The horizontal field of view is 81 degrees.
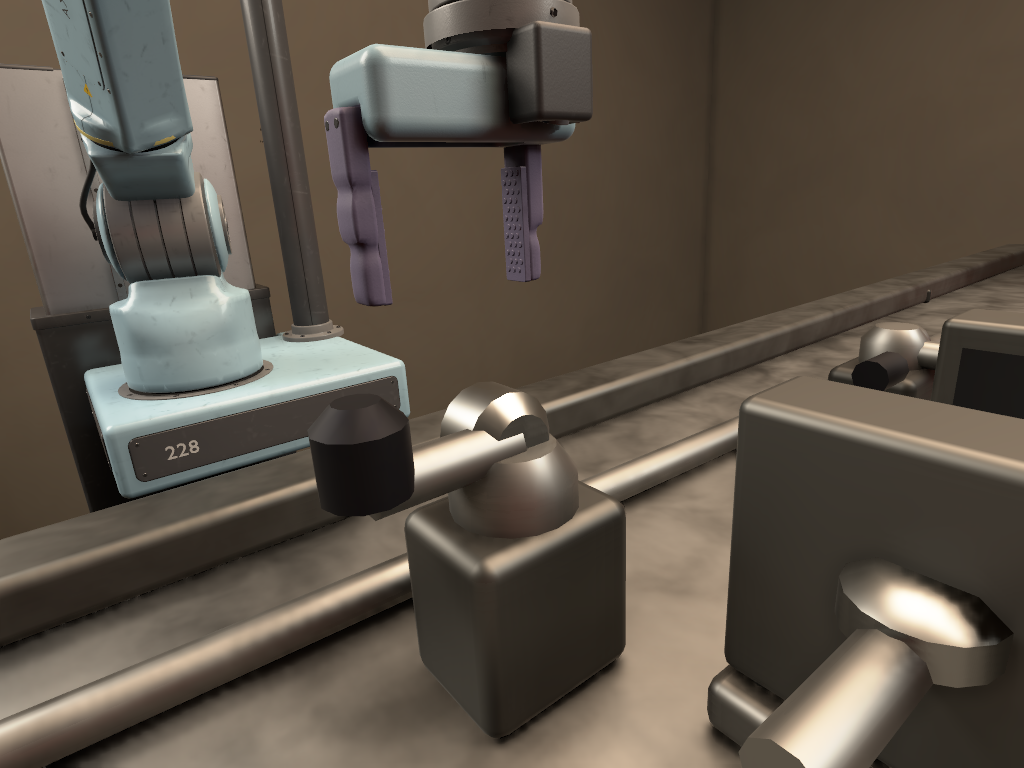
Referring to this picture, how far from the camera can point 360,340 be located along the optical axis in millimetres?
1926

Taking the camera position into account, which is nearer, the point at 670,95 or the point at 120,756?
the point at 120,756

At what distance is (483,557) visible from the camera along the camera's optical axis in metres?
0.209

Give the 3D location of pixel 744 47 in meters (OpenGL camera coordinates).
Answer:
(0.985, 1.426, -2.554)

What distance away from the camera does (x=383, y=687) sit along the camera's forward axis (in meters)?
0.256

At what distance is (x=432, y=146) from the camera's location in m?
0.275

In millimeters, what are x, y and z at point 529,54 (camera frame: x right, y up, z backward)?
(7, 131, -240)

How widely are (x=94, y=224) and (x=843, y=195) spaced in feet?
8.329

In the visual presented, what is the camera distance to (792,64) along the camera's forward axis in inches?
95.20

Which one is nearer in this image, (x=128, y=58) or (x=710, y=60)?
(x=128, y=58)

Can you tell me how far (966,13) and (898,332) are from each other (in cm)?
226.6

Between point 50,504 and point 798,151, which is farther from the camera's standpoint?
point 798,151

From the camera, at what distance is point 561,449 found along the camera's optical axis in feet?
0.770

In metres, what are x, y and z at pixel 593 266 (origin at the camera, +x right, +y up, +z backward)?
(0.337, 0.485, -2.490)

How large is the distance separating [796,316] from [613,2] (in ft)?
6.713

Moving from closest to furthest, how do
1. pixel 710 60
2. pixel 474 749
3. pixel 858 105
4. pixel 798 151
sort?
pixel 474 749 → pixel 858 105 → pixel 798 151 → pixel 710 60

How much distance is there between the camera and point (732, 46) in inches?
102.12

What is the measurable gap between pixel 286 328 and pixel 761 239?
205.4 centimetres

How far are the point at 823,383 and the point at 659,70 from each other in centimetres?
267.4

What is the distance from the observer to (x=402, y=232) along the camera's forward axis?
1.937m

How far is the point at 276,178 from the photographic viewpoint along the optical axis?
830mm

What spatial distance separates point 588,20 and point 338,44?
100.1cm

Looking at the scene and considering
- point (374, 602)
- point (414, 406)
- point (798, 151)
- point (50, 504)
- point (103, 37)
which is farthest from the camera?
point (798, 151)
